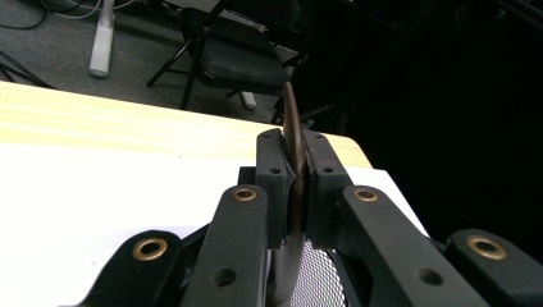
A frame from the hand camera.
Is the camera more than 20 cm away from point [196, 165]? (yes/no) Yes
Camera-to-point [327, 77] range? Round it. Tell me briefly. I'd estimate 135 cm.
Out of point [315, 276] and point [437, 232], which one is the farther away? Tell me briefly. Probably point [437, 232].
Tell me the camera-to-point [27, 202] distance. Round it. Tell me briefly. Its depth is about 21 cm.
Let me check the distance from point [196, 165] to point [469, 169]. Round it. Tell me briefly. My estimate is 105 cm.
